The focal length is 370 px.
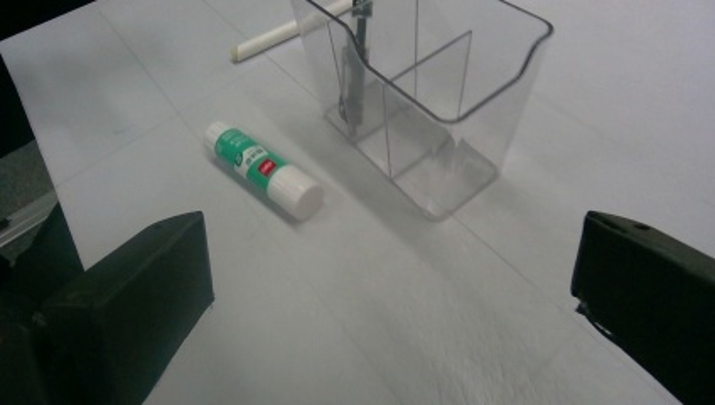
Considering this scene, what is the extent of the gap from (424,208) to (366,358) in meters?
0.092

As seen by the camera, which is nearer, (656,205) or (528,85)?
(528,85)

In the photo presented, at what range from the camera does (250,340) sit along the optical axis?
0.201 m

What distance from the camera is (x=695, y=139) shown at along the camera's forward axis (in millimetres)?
233

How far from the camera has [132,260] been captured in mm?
65

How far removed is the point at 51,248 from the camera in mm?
300

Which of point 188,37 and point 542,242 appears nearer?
point 542,242

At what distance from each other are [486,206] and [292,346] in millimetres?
140

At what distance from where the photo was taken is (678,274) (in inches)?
2.60

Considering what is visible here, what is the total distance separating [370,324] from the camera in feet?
0.647

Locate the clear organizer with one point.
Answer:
(427, 93)

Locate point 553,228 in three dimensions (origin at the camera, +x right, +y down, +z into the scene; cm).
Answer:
(11.5, 1.6, 21.3)

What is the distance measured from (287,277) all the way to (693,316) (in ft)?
0.606

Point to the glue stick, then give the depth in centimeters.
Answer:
(262, 171), 22.9 centimeters

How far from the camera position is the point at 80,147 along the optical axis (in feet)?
0.975

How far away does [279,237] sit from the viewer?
0.760 ft

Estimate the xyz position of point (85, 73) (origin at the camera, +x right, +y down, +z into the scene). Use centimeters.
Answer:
(-26.2, -12.4, 35.0)

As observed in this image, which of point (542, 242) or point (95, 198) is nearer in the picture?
point (542, 242)

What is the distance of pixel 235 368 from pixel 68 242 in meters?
0.196
